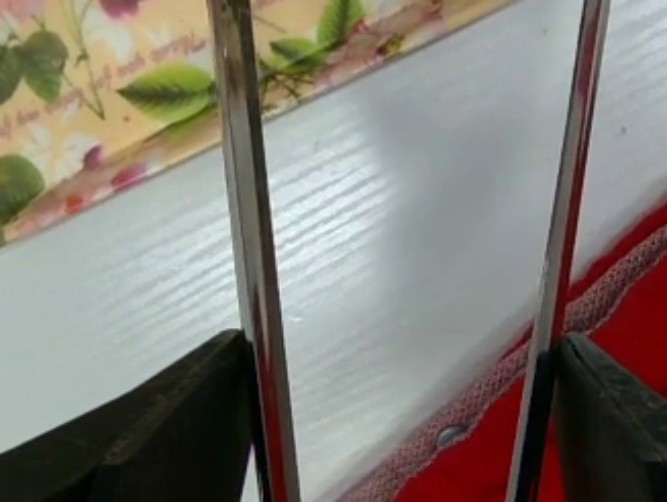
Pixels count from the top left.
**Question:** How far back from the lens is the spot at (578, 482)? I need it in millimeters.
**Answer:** 109 millimeters.

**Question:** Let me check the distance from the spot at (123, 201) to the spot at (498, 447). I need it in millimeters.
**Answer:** 123 millimeters.

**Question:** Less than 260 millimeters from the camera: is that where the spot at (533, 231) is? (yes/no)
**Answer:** Yes.

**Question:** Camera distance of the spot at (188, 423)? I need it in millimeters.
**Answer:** 104 millimeters.

